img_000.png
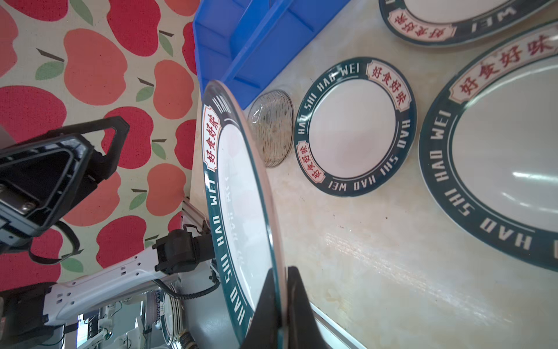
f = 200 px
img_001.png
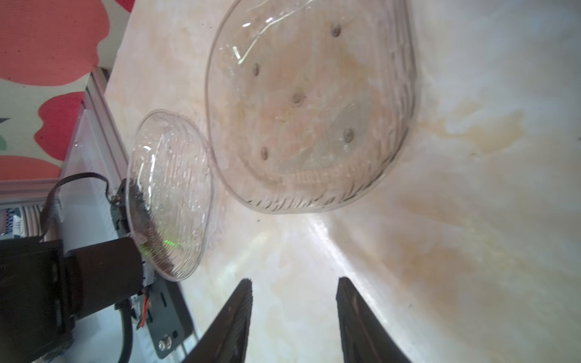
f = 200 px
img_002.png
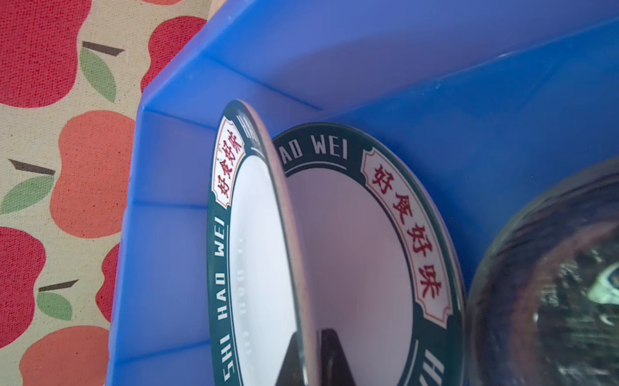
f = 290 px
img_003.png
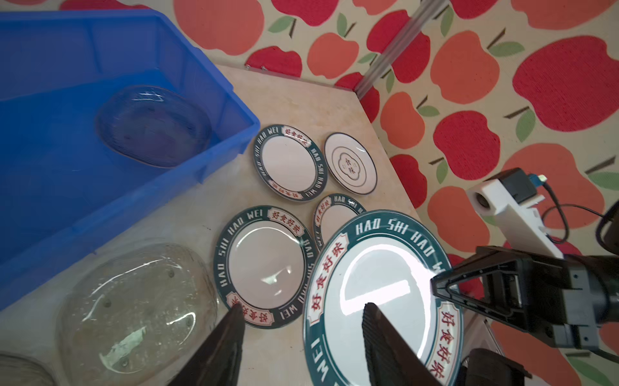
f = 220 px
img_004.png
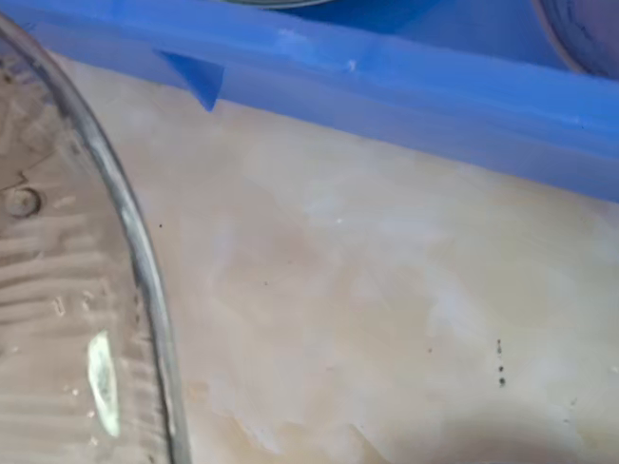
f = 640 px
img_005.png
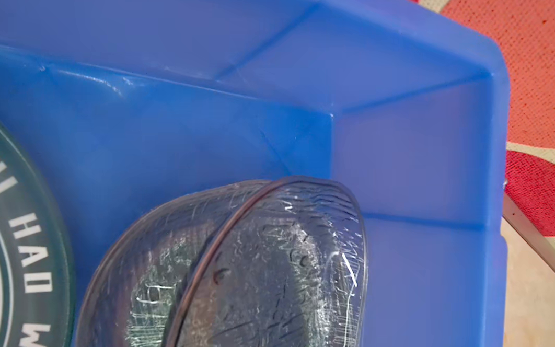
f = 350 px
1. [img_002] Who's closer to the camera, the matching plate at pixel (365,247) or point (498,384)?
point (498,384)
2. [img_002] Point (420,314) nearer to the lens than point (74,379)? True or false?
True
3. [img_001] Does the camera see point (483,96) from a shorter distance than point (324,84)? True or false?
True
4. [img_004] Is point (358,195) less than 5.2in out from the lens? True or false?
False
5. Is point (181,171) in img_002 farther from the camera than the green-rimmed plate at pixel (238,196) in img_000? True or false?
True
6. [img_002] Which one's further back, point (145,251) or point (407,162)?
point (145,251)
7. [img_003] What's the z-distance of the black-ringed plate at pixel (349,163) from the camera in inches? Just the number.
23.2
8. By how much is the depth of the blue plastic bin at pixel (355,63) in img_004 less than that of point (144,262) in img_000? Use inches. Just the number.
10.5
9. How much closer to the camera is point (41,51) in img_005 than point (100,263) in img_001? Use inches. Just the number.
2.6
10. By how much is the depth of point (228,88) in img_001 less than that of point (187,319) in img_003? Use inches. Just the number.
4.1
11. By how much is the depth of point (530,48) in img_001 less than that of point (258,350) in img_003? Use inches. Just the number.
8.7
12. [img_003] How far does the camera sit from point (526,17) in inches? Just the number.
19.3
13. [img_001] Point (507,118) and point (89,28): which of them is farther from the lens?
point (89,28)
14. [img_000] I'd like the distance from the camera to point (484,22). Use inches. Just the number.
7.2
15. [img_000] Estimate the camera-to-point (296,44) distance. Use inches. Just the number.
13.3
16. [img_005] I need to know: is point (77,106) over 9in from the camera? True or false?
False
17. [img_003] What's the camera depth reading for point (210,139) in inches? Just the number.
14.9
